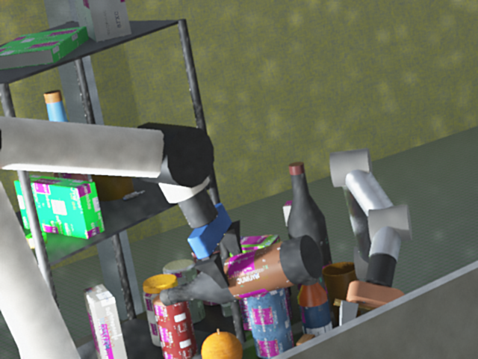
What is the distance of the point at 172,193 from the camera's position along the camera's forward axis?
229.8 cm

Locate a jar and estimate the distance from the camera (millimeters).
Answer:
(270, 324), 2524 millimeters

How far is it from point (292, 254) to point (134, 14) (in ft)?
11.287

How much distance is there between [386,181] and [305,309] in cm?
343.4

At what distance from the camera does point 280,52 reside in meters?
5.960

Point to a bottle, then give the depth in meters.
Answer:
[254,273], 2.326 meters

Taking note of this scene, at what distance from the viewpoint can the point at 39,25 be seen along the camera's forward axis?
5.414m

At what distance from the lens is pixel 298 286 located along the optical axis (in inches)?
107.53

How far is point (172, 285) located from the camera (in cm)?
265.1

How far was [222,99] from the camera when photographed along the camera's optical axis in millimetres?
5860

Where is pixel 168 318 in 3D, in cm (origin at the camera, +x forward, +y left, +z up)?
(257.6, 13.2, -26.0)

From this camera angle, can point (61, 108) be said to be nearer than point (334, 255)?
Yes

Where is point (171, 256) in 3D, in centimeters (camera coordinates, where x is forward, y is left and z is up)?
(551.2, 27.0, -30.6)

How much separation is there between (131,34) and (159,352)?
636mm

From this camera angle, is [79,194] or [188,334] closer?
[79,194]

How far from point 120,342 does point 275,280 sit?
1.229ft

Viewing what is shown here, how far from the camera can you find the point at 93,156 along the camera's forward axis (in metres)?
2.140

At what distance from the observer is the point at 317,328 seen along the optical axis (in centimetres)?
257.8
